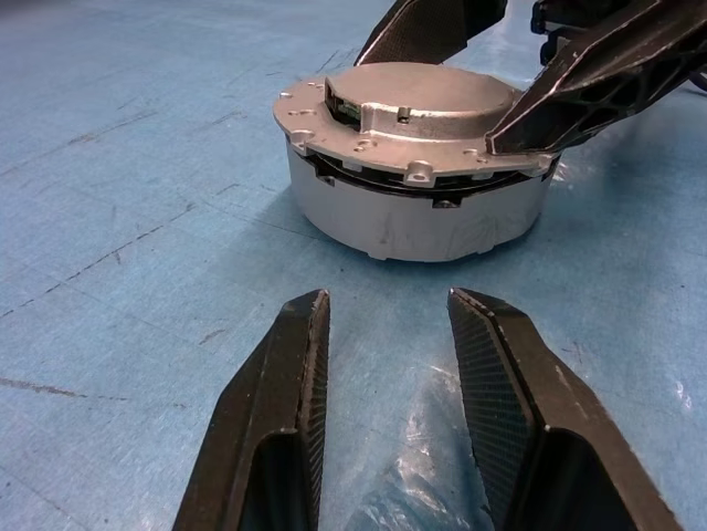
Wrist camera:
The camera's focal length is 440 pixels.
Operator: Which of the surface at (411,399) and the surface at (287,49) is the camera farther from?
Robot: The surface at (287,49)
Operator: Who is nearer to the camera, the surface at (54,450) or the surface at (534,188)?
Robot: The surface at (54,450)
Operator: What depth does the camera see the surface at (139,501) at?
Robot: 91 mm
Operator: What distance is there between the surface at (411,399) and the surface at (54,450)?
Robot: 85 mm
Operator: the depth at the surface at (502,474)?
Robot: 68 mm
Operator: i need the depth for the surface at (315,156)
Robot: 129 mm
